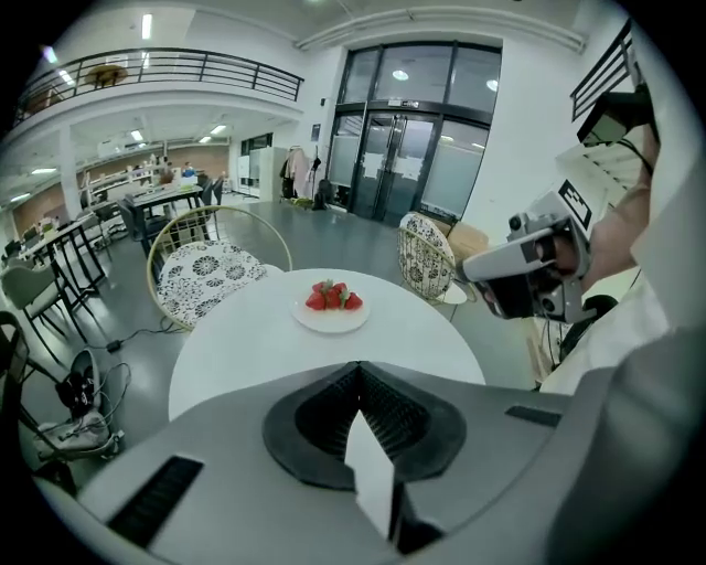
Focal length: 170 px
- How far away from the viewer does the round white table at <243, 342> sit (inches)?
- 8.4 in
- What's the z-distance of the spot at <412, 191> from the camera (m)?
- 3.126 m
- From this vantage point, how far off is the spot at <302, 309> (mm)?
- 288 mm
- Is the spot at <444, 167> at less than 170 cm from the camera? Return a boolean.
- false
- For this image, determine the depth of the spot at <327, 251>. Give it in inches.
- 88.6 in
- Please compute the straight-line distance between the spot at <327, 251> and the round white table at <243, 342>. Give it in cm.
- 211.0 cm
